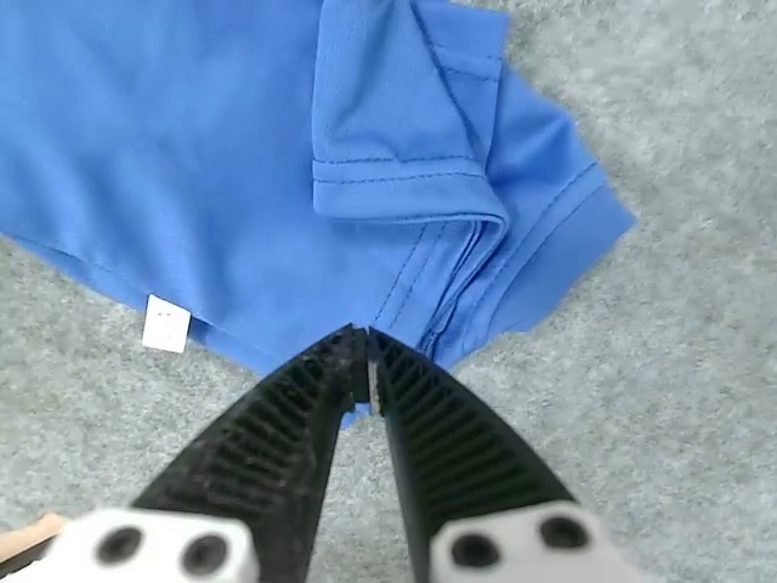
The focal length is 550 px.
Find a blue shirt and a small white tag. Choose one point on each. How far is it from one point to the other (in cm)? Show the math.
Blue shirt: at (183, 159), depth: about 19.0 cm
Small white tag: at (165, 323), depth: about 20.8 cm
Difference in the image plane: about 5.9 cm
Depth difference = 20.8 - 19.0 = 1.8 cm
Distance = sqrt(difference in the image plane^2 + depth difference^2) = sqrt(5.9^2 + 1.8^2) = 6.2 cm
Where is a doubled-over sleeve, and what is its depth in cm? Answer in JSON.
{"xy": [389, 135], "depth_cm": 17.9}
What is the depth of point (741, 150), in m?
0.198
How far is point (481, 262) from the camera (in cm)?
19.5
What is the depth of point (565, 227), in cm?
19.5
